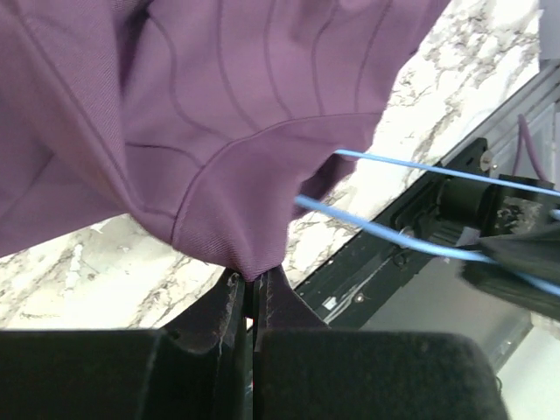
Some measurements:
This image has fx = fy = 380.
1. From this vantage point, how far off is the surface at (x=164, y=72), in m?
0.212 m
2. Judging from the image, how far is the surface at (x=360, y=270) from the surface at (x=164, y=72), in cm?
33.1 cm
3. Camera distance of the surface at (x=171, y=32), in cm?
20.8 cm
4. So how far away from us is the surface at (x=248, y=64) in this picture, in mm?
240 mm
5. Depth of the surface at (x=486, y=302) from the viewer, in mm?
689 mm
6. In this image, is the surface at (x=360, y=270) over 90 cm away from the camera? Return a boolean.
false
